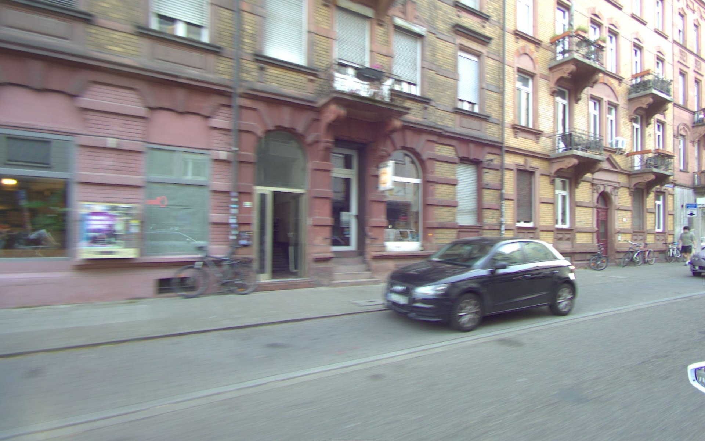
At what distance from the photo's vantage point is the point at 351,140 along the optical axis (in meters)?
10.2

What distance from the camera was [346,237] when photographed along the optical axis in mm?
12986

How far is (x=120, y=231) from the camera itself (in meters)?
6.95

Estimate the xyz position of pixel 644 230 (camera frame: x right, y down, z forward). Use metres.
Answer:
(15.11, 0.38, 18.90)

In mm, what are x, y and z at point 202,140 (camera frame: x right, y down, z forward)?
(-3403, -1770, 8083)

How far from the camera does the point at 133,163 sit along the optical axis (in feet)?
24.2

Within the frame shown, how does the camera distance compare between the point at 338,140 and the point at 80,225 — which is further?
the point at 338,140

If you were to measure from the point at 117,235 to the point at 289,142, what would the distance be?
223 inches

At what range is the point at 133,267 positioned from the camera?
732cm

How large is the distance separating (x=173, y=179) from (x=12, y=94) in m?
2.92

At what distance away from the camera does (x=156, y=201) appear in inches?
300

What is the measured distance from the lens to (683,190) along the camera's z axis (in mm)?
21387

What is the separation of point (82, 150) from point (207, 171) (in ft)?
7.42

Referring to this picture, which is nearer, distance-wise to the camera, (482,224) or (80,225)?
(80,225)

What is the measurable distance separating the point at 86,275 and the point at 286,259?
534 centimetres

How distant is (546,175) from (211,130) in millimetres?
12748

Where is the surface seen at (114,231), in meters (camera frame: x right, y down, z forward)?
(-4.60, 0.15, 6.91)

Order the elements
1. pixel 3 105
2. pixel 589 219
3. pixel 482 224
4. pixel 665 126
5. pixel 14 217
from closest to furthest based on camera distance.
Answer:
pixel 3 105 → pixel 14 217 → pixel 482 224 → pixel 589 219 → pixel 665 126

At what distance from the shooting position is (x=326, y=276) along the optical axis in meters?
9.29

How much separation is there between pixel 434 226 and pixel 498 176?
3.60 meters

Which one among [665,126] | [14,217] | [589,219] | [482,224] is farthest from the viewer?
[665,126]

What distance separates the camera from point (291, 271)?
387 inches

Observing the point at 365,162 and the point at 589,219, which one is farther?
the point at 589,219
